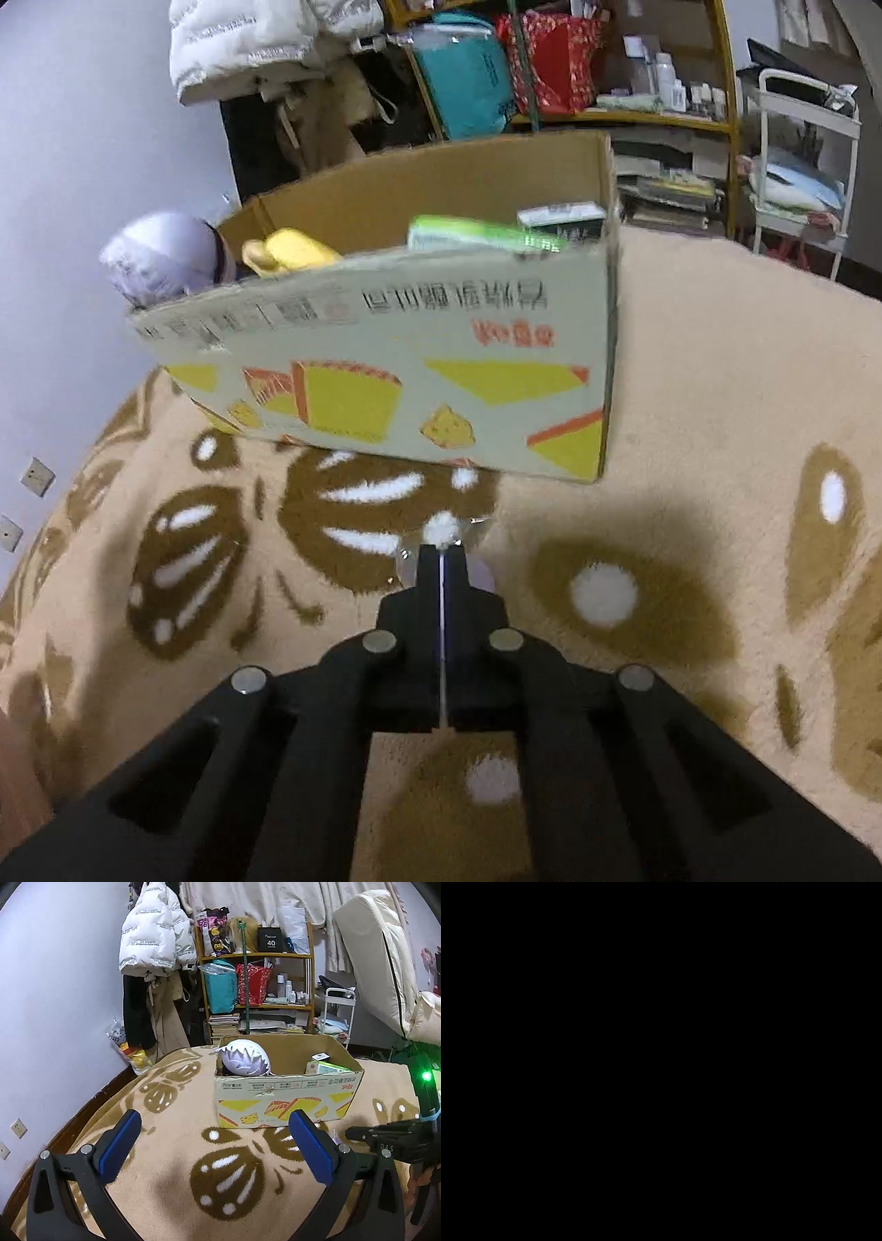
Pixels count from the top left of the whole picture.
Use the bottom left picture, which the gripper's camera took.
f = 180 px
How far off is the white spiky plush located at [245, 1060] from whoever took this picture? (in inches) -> approximately 8.2 in
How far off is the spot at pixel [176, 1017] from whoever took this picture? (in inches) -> approximately 41.6 in
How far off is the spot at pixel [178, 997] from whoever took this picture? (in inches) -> approximately 40.7 in
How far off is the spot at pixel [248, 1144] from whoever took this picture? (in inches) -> approximately 10.0 in
